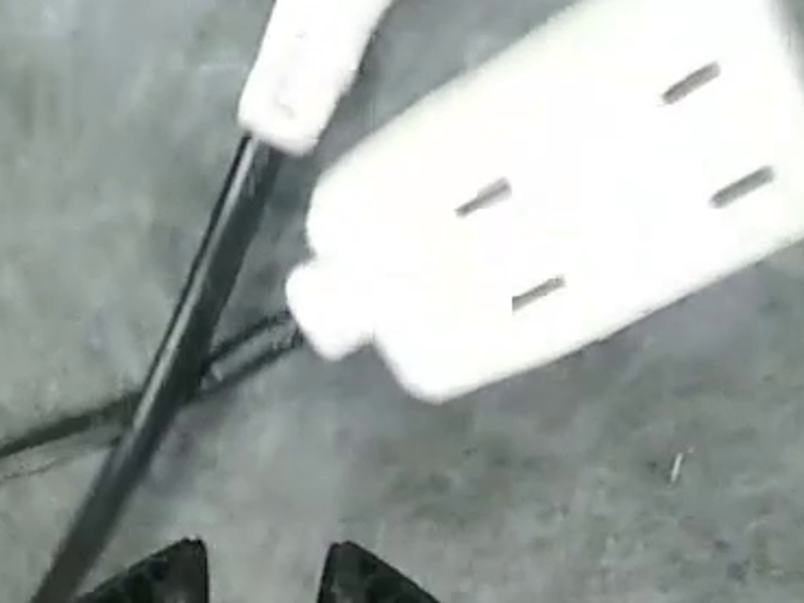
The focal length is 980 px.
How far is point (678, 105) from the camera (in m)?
0.094
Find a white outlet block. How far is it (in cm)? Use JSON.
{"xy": [648, 146], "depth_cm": 9.6}
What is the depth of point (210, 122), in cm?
11.7
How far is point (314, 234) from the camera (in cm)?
10.7
